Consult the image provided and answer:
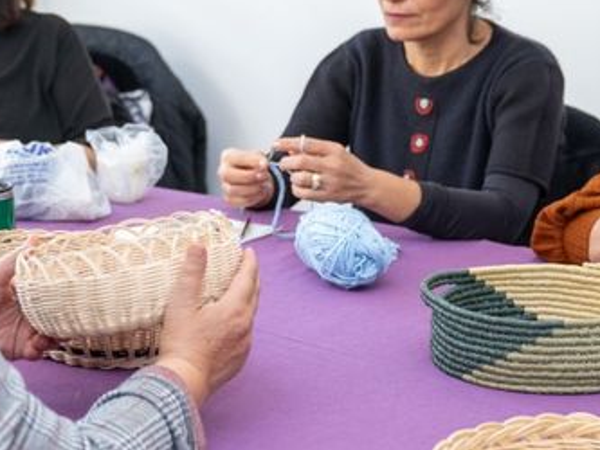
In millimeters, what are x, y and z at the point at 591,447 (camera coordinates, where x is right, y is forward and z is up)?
(289, 1454, -221)

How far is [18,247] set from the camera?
1774 mm

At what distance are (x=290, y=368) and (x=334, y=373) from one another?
5 centimetres

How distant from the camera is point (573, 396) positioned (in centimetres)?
164

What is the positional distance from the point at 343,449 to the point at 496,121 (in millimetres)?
1325

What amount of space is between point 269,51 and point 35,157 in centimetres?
196

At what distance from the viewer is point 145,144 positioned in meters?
2.61

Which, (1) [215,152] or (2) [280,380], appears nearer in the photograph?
(2) [280,380]

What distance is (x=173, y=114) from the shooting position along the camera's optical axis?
14.0ft

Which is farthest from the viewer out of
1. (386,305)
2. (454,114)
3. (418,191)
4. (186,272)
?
(454,114)

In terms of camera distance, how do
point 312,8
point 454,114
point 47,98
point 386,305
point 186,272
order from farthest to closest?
point 312,8
point 47,98
point 454,114
point 386,305
point 186,272

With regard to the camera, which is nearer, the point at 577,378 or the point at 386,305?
the point at 577,378

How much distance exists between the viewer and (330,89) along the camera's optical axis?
9.63 feet

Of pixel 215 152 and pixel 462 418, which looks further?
pixel 215 152

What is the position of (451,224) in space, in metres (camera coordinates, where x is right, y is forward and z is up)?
(0.25, 2.37, 0.00)

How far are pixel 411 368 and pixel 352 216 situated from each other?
42 centimetres

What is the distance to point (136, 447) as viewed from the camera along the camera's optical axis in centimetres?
132

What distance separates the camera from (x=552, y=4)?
12.1 feet

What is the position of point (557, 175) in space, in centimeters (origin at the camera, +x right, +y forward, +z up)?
(51, 291, 10)

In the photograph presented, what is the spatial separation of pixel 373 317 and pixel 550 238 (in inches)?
17.4

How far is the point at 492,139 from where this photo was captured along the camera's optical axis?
2708mm

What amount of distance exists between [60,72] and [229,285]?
173cm

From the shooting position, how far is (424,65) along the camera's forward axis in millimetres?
2848
